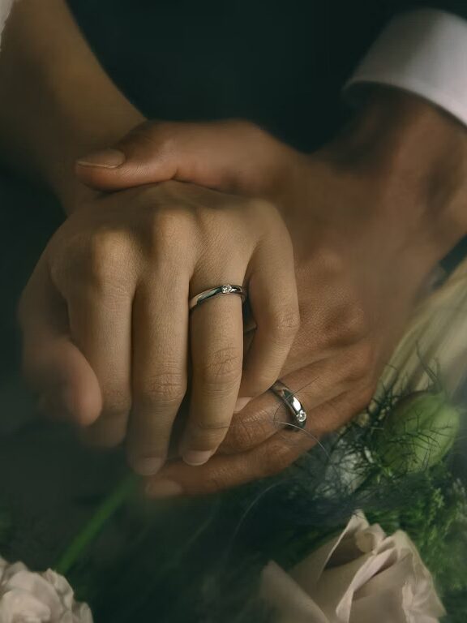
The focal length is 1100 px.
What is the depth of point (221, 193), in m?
0.388
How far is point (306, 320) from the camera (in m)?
0.392
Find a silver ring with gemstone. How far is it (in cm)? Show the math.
Pixel: (216, 293)
Endpoints: (189, 302), (244, 288)
Size in pixels = sqrt((244 - 189)**2 + (302 - 288)**2) = 57 px
Actual size ~ 1.9 cm
Distance from the camera = focal length * actual size / size in pixels = 1100 * 1.9 / 57 = 36.7 cm
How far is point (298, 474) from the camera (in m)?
0.405
